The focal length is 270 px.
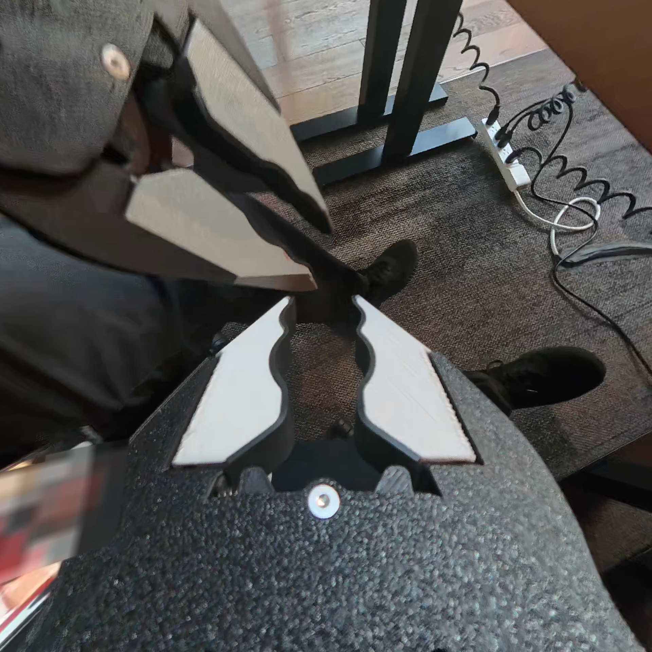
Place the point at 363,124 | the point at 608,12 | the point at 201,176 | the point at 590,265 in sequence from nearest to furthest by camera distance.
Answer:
the point at 201,176 < the point at 608,12 < the point at 590,265 < the point at 363,124

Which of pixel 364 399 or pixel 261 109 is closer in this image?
pixel 364 399

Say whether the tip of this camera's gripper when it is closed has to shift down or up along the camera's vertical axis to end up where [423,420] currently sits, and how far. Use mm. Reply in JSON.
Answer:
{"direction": "down", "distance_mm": 39}

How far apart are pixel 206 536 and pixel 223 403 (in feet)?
0.110

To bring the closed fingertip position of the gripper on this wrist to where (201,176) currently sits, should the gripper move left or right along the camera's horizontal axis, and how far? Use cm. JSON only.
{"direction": "left", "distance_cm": 4.2}

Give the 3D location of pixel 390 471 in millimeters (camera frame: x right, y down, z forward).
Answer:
(14, 32, 60)

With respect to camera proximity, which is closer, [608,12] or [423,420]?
[423,420]

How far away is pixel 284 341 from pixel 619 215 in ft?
4.070

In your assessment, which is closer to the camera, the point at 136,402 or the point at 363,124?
the point at 136,402

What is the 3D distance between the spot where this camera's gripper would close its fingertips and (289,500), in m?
0.112

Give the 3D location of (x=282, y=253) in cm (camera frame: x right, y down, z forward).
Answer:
(-2.0, -3.3, 12.5)

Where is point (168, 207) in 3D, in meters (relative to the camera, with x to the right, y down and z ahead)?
(-0.049, -0.037, 0.086)

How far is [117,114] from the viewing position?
0.071 meters

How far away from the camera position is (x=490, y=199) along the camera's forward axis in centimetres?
86.6

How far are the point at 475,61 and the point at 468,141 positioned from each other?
0.334m

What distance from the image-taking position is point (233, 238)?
0.344 ft

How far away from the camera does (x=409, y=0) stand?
3.578 feet

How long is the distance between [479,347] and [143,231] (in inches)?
32.17

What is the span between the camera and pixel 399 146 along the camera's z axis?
0.835 meters

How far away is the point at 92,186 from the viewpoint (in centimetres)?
7.1

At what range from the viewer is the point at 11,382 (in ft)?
0.737

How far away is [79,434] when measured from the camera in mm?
267

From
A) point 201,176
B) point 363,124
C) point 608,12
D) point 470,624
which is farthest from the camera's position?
point 363,124

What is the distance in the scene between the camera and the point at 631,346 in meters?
0.741

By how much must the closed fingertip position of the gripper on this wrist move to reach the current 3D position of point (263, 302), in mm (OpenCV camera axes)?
(-65, -11, 133)

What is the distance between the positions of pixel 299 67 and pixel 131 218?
1340mm

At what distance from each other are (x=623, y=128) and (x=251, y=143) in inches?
58.10
